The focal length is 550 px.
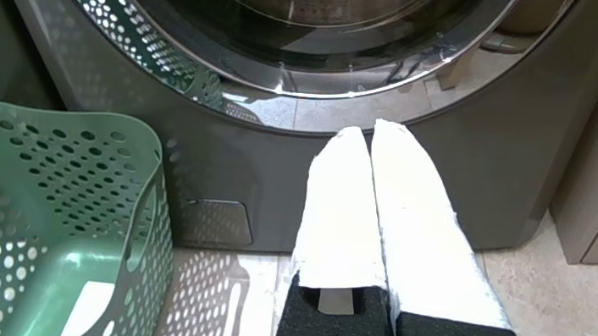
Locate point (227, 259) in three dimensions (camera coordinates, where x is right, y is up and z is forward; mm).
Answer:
(-113, -145, 889)

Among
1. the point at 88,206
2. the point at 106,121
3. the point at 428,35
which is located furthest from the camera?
the point at 88,206

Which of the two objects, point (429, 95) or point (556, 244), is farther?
point (556, 244)

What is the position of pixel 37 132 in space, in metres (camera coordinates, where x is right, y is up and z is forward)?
(-0.335, 0.046, 0.723)

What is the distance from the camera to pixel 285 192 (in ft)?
2.531

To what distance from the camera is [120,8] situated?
558 mm

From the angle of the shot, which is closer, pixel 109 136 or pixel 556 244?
pixel 109 136

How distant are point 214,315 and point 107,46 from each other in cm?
42.3

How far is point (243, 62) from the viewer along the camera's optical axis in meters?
0.594

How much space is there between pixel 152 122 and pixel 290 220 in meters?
0.253

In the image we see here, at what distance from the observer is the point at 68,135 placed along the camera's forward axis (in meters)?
0.713

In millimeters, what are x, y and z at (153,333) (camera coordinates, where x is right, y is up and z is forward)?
(-209, -240, 809)

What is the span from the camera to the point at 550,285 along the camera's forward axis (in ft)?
2.748

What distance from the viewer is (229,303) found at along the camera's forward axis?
0.839 meters

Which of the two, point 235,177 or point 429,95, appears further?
point 235,177

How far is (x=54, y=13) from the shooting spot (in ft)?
1.934

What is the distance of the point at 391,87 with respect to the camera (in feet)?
1.947

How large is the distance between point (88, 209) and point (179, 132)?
0.235 meters

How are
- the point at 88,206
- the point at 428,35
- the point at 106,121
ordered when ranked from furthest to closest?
1. the point at 88,206
2. the point at 106,121
3. the point at 428,35

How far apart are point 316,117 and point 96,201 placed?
0.377m

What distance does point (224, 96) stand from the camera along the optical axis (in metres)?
0.627

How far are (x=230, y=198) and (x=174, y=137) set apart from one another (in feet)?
0.432

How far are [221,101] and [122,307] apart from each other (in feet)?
0.835
